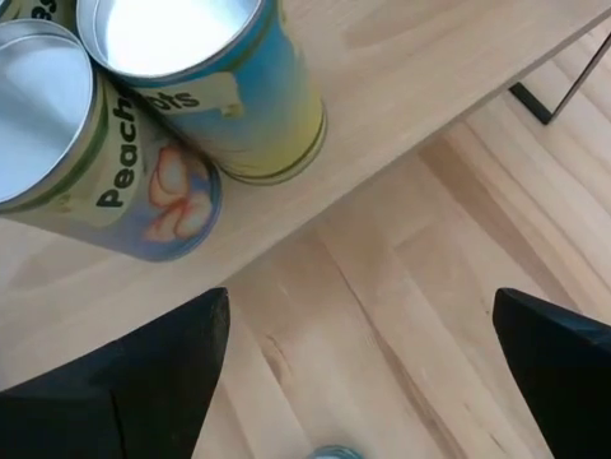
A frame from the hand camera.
For the spot at pixel (397, 111) versus the spot at pixel (166, 69), closer to the camera is the spot at pixel (166, 69).
For the spot at pixel (220, 430) versus the spot at pixel (144, 167), closer to the camera is the spot at pixel (144, 167).
For the spot at pixel (143, 28) versus the spot at pixel (353, 386), closer to the camera is the spot at pixel (143, 28).
